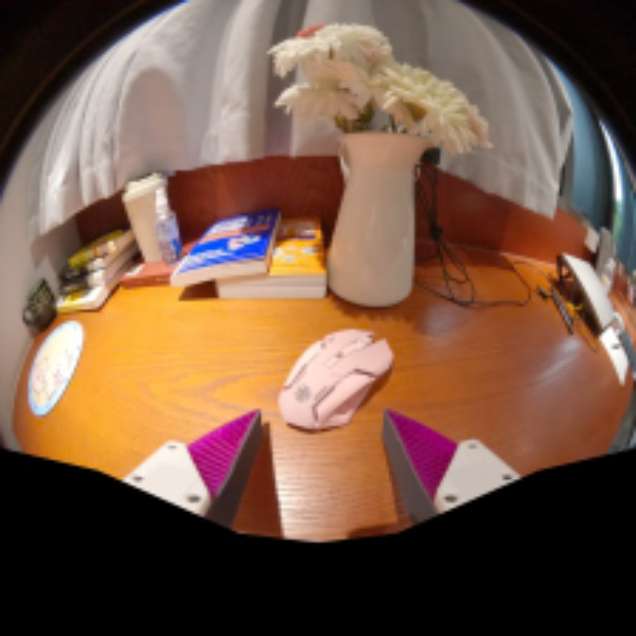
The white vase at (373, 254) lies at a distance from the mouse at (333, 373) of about 15 centimeters.
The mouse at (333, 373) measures 7 centimeters across.
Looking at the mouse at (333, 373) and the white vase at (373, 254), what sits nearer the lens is the mouse.
